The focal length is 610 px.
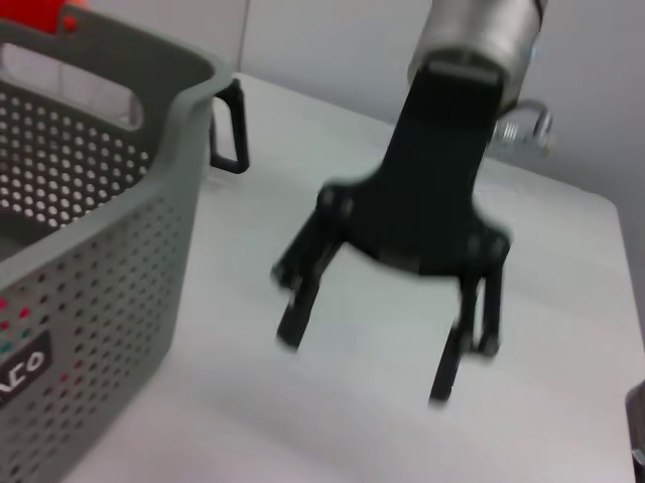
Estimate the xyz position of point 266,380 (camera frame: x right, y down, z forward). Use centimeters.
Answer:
(-3.3, 9.1, 41.0)

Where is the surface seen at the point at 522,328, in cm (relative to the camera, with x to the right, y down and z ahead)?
(17.7, 7.2, 53.0)

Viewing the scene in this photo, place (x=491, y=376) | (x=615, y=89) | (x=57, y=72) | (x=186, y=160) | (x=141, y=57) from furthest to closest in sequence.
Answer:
(x=615, y=89) > (x=57, y=72) > (x=491, y=376) > (x=141, y=57) > (x=186, y=160)

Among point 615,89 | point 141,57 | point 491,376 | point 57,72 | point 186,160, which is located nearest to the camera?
point 186,160

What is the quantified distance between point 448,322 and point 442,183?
235mm

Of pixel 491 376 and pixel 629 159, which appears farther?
pixel 629 159

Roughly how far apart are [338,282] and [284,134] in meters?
0.305

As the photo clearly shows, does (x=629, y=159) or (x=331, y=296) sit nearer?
(x=331, y=296)

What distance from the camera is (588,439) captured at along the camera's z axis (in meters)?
0.433

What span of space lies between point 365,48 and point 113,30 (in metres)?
0.593

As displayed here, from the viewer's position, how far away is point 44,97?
15.62 inches

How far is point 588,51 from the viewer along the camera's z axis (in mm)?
812

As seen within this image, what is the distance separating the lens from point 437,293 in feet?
1.792

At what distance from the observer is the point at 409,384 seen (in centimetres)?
43.8

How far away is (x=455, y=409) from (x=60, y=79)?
0.465 meters

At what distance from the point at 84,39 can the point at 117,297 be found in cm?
17.1

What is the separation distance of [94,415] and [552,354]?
361 mm

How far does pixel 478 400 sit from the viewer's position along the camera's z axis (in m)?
0.440

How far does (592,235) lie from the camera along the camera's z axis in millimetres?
722

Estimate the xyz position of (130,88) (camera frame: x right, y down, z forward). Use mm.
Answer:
(-111, -95, 371)

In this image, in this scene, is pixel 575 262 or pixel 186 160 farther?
pixel 575 262

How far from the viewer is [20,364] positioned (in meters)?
0.241

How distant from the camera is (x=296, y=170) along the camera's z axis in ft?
2.269
